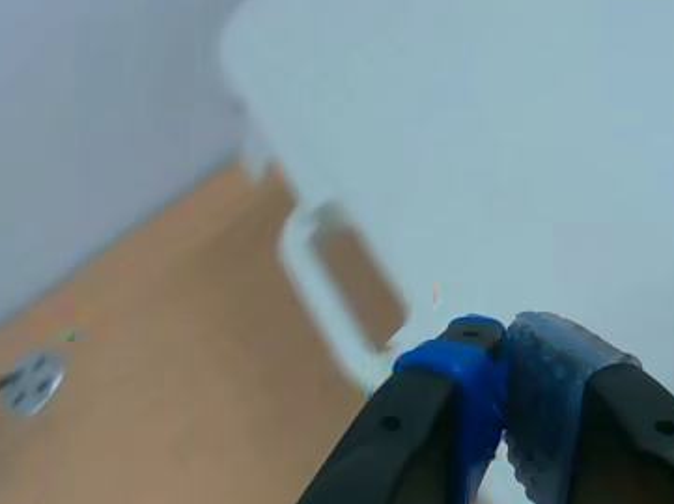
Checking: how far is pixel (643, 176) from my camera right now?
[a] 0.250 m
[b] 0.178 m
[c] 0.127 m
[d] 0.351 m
d
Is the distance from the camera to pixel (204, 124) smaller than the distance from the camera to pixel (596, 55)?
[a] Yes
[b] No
b
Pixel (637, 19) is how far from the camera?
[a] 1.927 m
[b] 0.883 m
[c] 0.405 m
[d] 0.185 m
c
